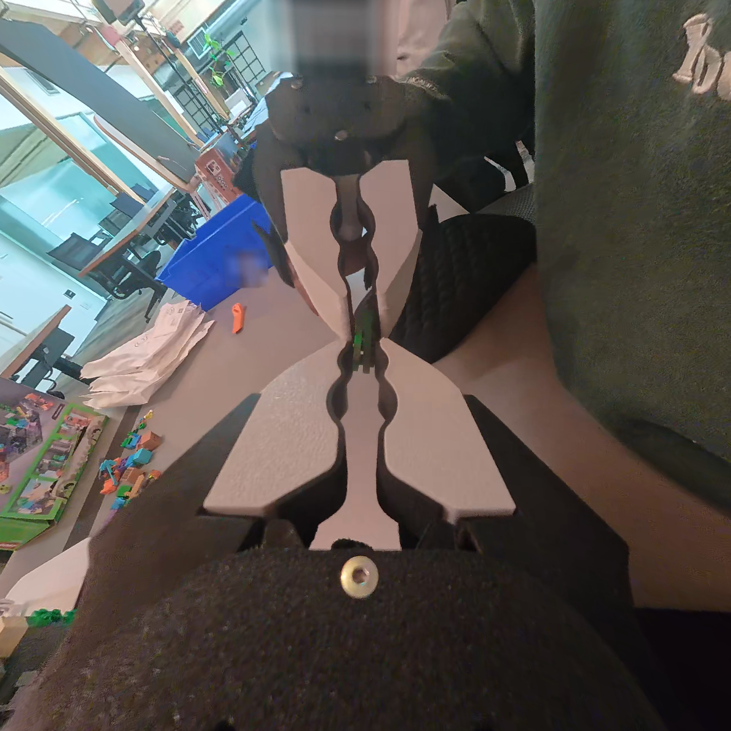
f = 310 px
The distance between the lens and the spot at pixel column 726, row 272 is 10.2 centimeters.
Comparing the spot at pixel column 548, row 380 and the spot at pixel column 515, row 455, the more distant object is the spot at pixel column 548, row 380.
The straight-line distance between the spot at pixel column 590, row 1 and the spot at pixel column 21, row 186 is 713.8 centimeters.
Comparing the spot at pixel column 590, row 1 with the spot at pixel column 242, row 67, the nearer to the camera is the spot at pixel column 590, row 1.
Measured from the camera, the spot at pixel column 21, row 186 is 447.0 centimeters away.
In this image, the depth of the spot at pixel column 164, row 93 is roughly 494.2 centimeters.
